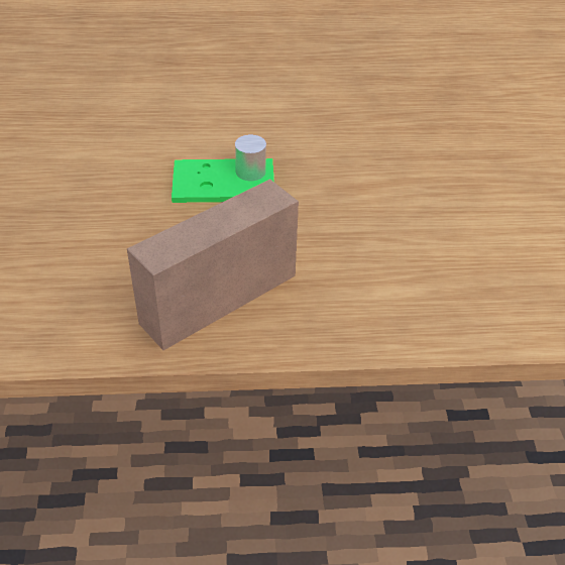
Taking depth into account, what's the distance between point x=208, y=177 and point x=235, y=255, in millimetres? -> 221 millimetres
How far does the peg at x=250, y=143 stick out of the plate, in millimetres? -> 41 millimetres
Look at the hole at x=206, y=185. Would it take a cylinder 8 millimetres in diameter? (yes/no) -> yes
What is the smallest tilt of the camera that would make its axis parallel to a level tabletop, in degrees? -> 45 degrees
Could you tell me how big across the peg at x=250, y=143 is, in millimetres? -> 36 millimetres
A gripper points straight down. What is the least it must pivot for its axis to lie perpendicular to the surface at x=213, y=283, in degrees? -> 90 degrees
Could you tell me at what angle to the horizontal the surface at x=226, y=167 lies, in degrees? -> 0 degrees
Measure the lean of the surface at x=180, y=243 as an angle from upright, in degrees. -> 90 degrees
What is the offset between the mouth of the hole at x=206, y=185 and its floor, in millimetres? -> 4 millimetres
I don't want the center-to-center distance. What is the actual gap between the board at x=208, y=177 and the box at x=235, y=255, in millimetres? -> 90 millimetres
